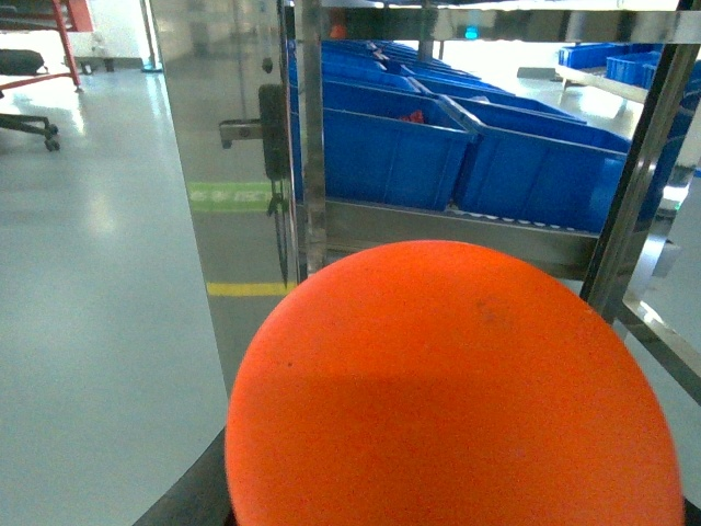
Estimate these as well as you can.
Prompt: Compute the depth of pixel <652, 173> in camera coordinates.
(A) 34.1 cm (B) 73.1 cm
Response: B

Prompt: closer to camera: pixel <477, 159> or pixel <342, 341>?
(A) pixel <477, 159> (B) pixel <342, 341>
Response: B

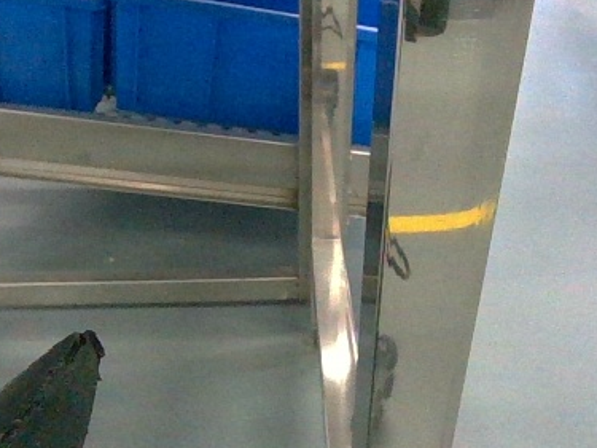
Prompt: Compute the depth of pixel <476, 117> in camera coordinates.
(A) 38.4 cm (B) 74.5 cm (C) 19.8 cm (D) 144.6 cm
Response: C

Prompt: closer to camera: pixel <198, 45> or pixel <494, 182>?
(A) pixel <494, 182> (B) pixel <198, 45>
Response: A

